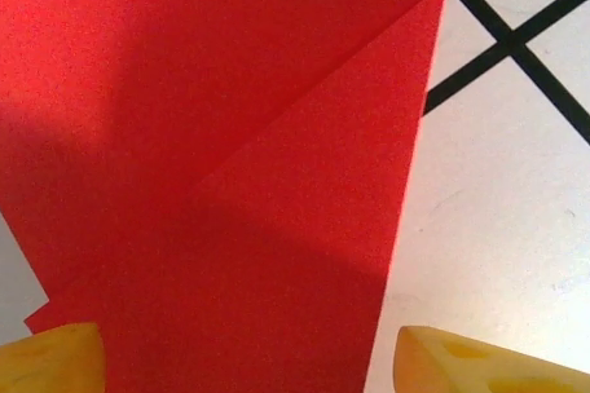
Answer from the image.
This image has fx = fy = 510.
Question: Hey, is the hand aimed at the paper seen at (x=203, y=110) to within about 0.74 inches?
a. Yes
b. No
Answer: b

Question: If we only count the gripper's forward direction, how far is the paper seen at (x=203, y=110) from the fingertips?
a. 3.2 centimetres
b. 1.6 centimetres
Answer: a

